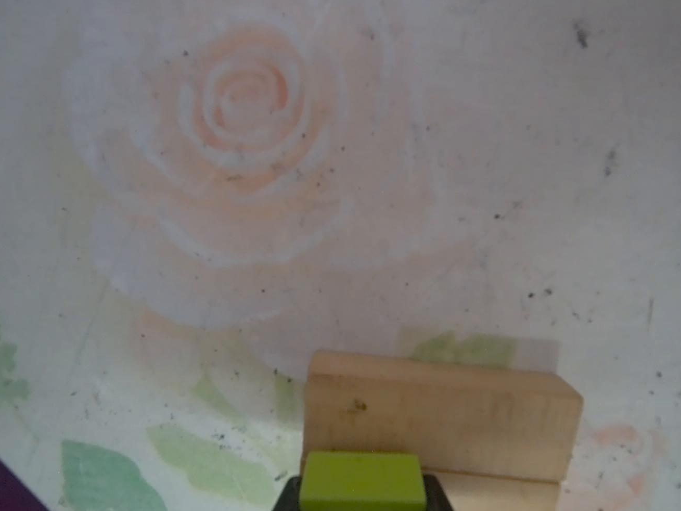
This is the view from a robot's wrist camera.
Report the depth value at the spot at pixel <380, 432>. That's 9.2 cm.
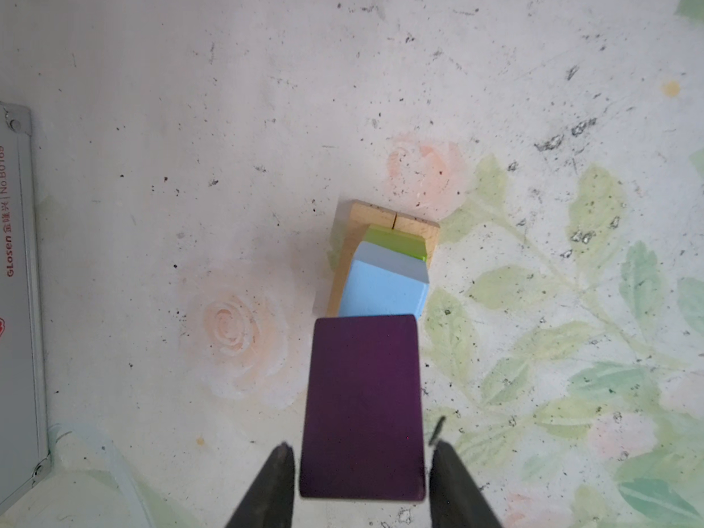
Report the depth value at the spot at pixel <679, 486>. That's 23.6 cm.
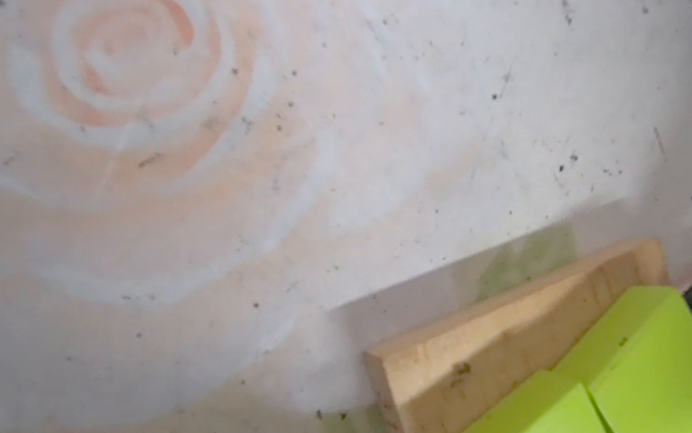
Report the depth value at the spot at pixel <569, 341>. That's 10.7 cm.
